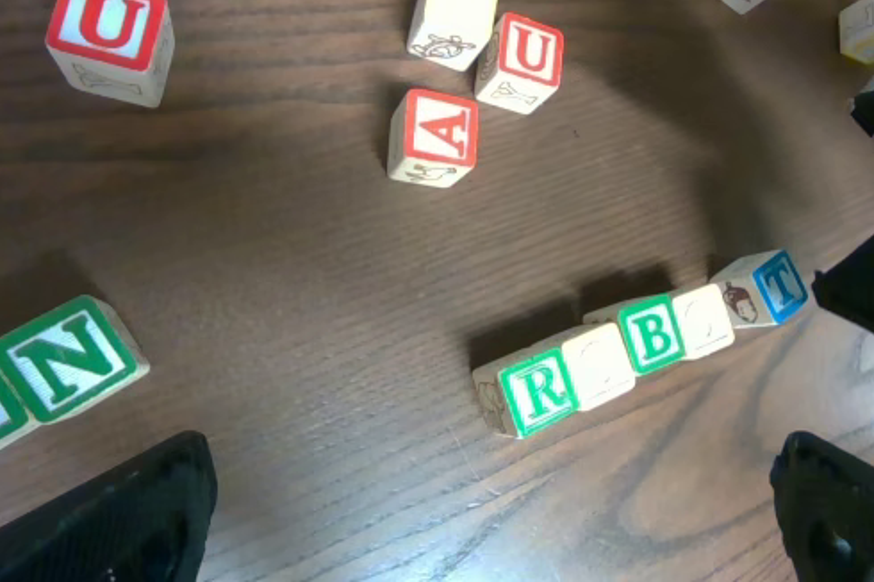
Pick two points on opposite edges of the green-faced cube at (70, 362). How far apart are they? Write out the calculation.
Physical span ≈ 3.1 cm
Edges: (43, 314), (94, 404)
Apparent span = √((94 − 43)² + (404 − 314)²) = 103 px
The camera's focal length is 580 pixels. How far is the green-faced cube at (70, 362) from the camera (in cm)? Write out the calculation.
Depth = focal length × physical span / apparent span = 580 × 3.1 / 103 = 17.5 cm
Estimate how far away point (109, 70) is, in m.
0.194
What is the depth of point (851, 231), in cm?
36.8
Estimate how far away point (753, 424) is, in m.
0.311
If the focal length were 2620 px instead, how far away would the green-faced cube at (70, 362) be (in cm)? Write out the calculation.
Depth = focal length × physical span / apparent span = 2620 × 3.1 / 103 = 78.9 cm
